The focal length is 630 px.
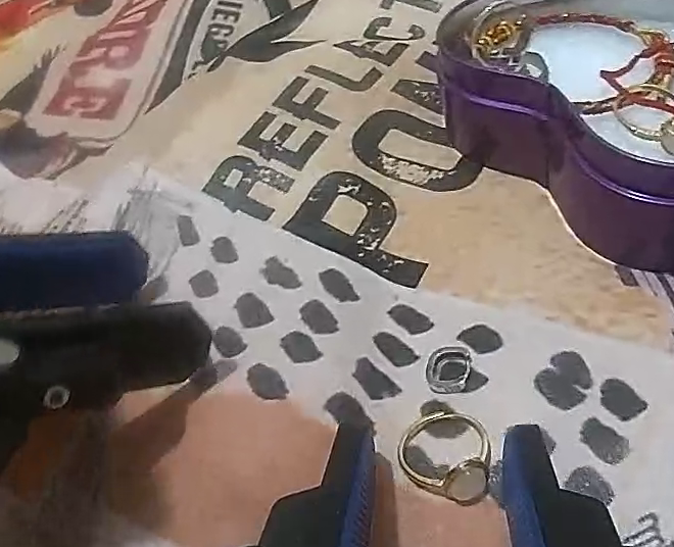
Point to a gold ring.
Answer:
(445,459)

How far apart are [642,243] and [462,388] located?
0.181ft

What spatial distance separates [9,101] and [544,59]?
0.813 ft

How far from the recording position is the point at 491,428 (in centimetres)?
12.5

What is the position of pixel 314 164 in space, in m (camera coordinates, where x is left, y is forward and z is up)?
(0.007, 0.181, 0.031)

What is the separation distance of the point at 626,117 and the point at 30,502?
166 mm

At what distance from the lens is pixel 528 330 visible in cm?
13.8

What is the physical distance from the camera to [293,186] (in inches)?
7.01

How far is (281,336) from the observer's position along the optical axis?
0.15m

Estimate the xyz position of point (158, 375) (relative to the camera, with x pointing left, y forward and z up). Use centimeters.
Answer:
(3.7, 12.7, -2.1)

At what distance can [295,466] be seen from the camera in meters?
0.12

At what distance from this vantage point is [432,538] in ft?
0.36

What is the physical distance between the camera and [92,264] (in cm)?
14.3

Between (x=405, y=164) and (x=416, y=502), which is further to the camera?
(x=405, y=164)

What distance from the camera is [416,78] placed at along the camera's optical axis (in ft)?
0.67

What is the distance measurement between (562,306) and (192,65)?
0.681ft

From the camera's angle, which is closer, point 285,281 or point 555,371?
point 555,371

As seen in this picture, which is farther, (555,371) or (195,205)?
(195,205)
